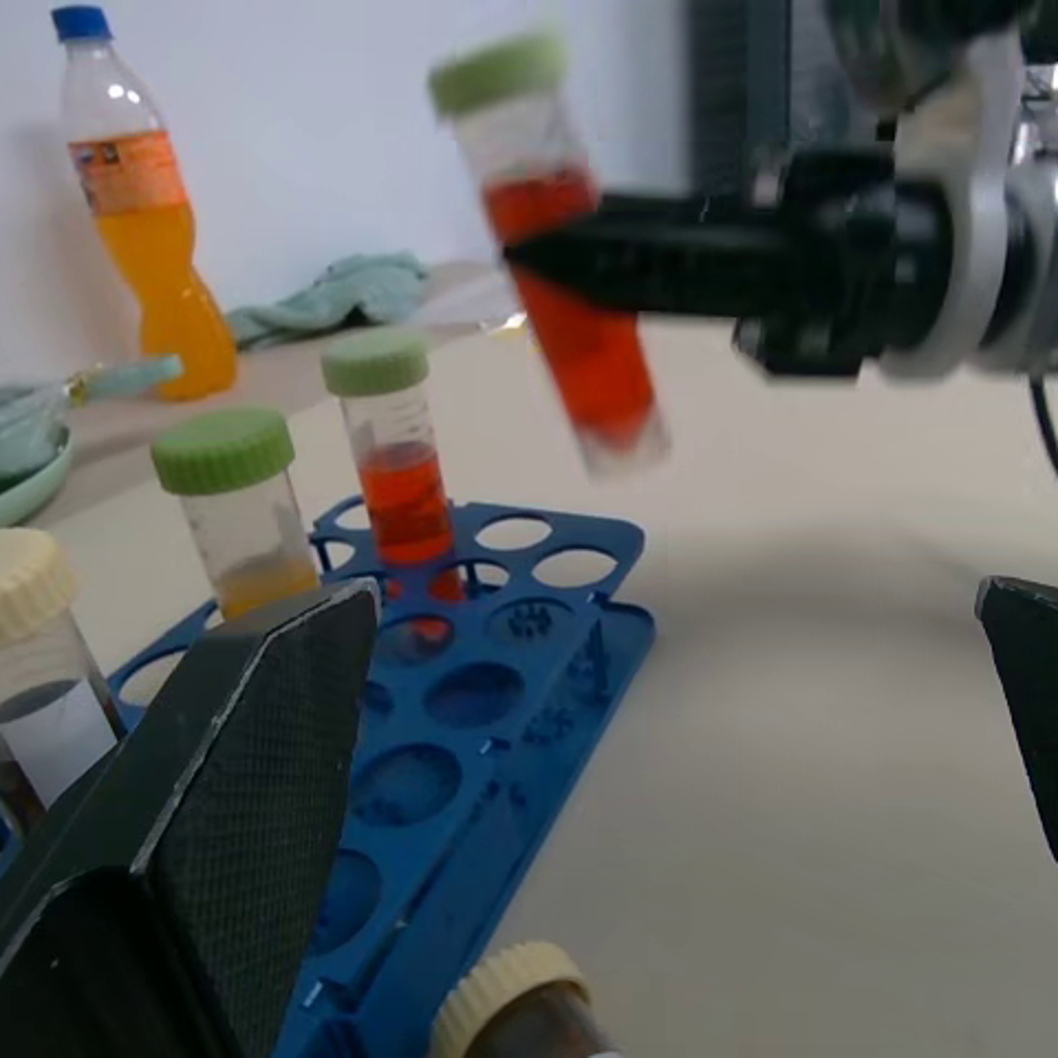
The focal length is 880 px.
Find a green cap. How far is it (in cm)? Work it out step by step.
Location: (232, 450)
Endpoints: (158, 470), (287, 433)
Span in pixels = sqrt((287 - 158)^2 + (470 - 433)^2) = 134 px
True span: about 3.2 cm
Distance = focal length * true span / span in pixels = 880 * 3.2 / 134 = 21.0 cm
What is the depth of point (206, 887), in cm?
6.1
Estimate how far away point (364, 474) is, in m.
0.288
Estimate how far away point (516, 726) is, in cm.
22.1
